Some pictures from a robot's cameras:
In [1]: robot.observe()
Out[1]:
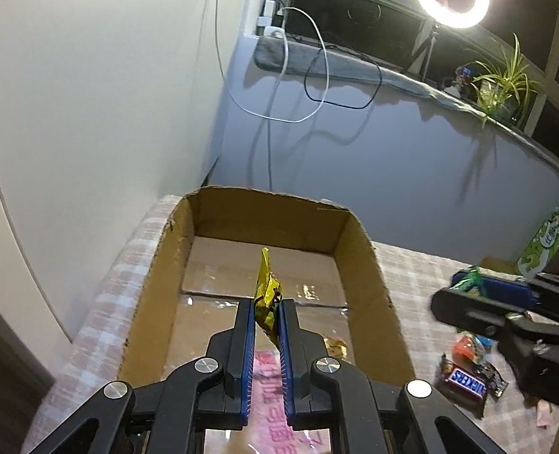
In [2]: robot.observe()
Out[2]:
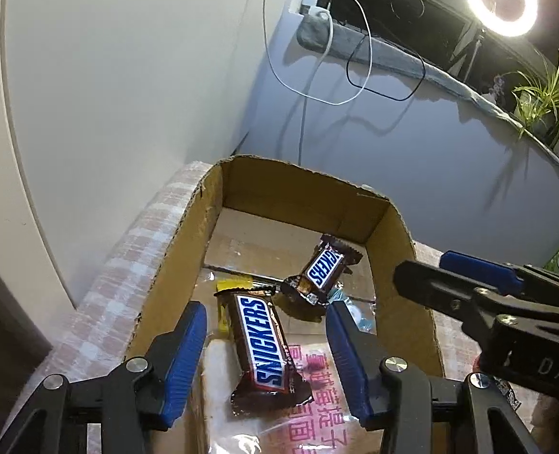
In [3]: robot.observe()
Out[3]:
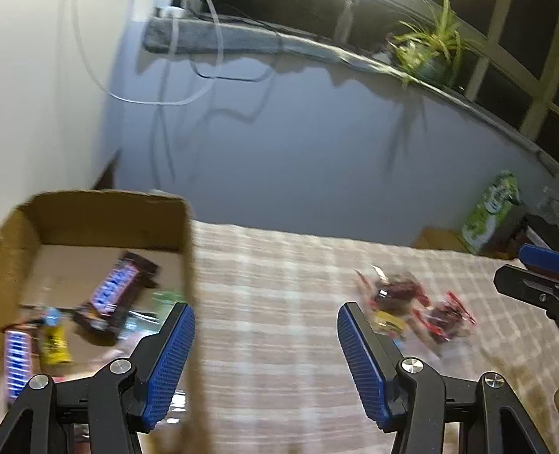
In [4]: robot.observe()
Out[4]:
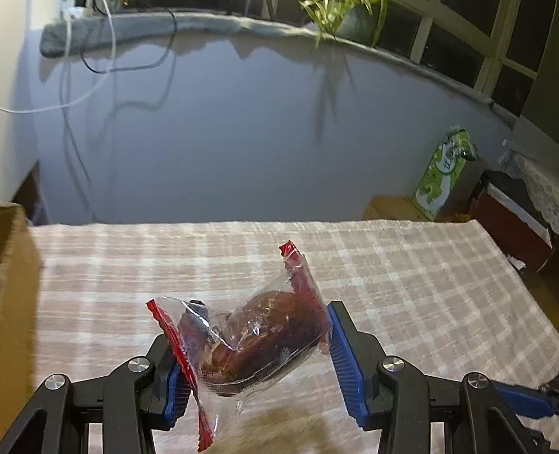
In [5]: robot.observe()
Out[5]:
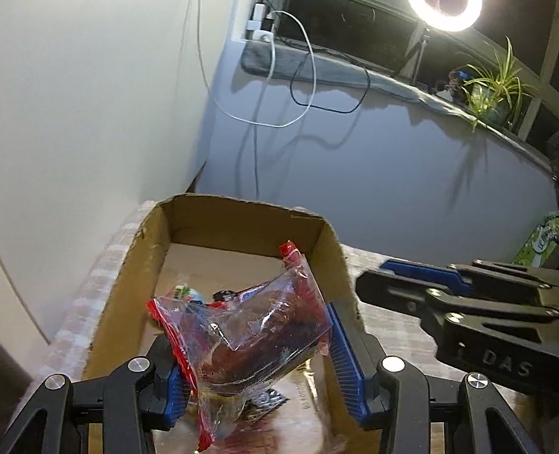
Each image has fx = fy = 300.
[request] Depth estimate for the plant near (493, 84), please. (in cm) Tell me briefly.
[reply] Roughly 59.2 cm.
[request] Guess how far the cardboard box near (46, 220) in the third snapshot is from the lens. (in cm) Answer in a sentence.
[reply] The camera is 21.9 cm from the cardboard box near (46, 220) in the third snapshot.
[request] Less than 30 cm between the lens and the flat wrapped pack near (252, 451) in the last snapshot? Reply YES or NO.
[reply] YES
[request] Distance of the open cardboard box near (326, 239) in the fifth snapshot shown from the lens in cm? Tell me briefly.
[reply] 29.0 cm or so.
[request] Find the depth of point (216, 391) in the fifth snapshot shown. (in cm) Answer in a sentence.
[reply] I'd estimate 8.0 cm.
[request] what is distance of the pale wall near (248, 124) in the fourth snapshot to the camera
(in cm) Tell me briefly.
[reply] Estimated at 65.8 cm.
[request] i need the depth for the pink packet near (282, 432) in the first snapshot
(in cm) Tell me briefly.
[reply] Roughly 13.6 cm.
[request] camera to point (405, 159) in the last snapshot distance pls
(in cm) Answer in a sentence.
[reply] It's 71.5 cm away.
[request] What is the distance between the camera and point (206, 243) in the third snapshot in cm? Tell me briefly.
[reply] Around 29.7 cm.
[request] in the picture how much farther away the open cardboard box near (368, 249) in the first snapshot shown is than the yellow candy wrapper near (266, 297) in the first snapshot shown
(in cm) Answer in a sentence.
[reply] I'd say 14.1 cm.
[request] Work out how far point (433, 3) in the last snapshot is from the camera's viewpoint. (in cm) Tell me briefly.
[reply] 57.9 cm.
